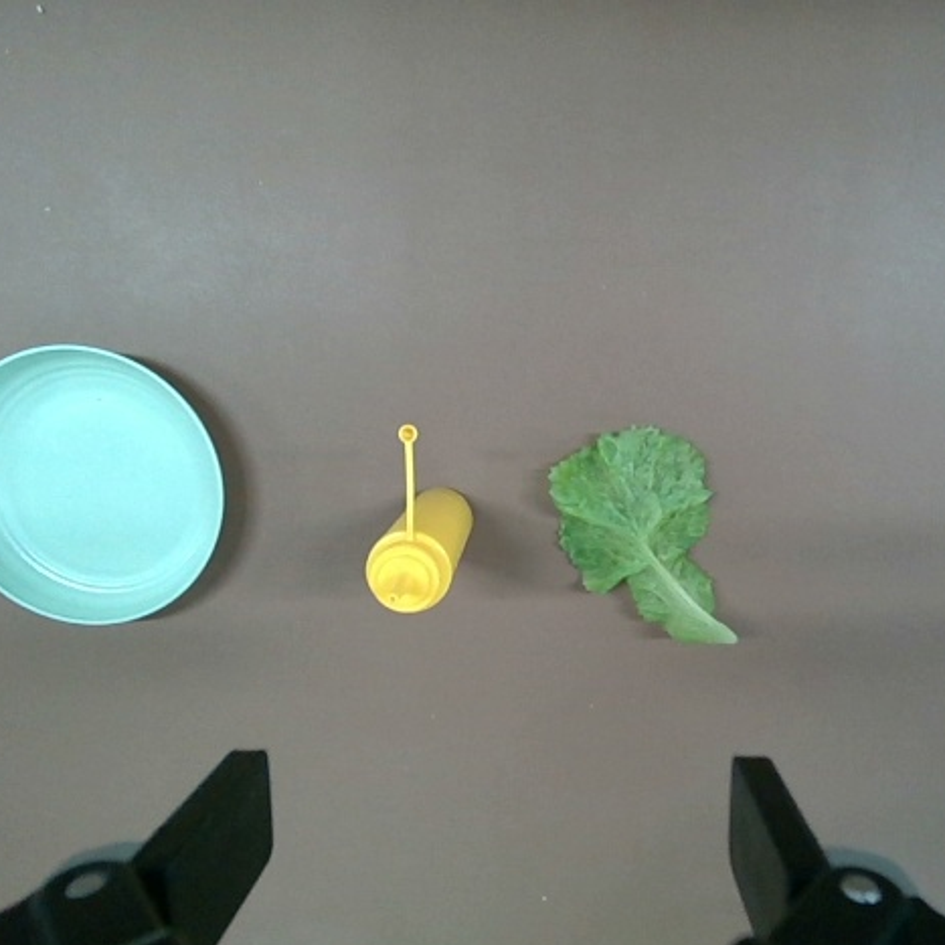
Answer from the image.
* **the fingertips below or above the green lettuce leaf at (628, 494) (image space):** below
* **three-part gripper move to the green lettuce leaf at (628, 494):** right by 6.3 centimetres, up by 1.1 centimetres, forward by 39.0 centimetres
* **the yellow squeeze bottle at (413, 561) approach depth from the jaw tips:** 25.7 centimetres
